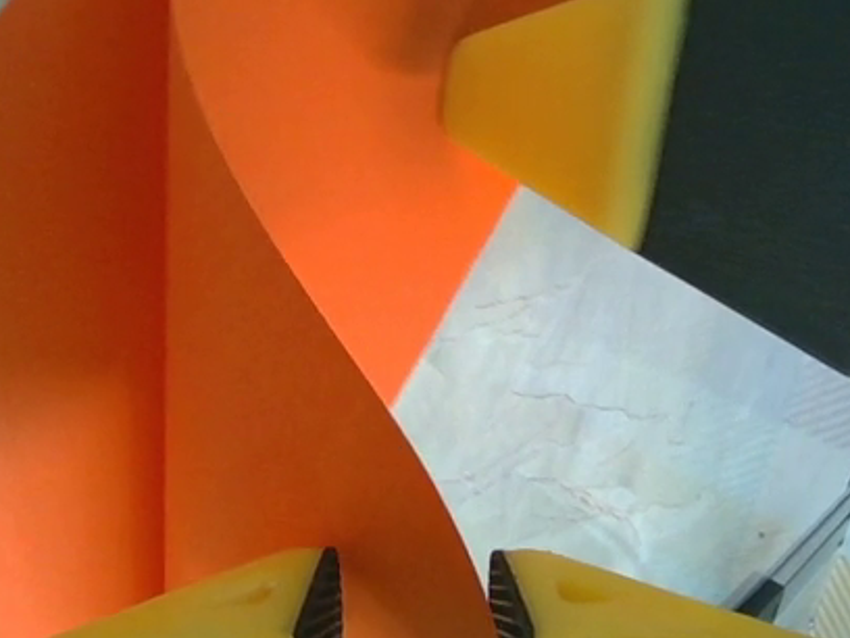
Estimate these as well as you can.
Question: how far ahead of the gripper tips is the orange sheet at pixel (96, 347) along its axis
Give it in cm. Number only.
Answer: 2.6

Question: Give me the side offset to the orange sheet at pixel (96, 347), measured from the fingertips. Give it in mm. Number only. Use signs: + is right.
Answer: -42

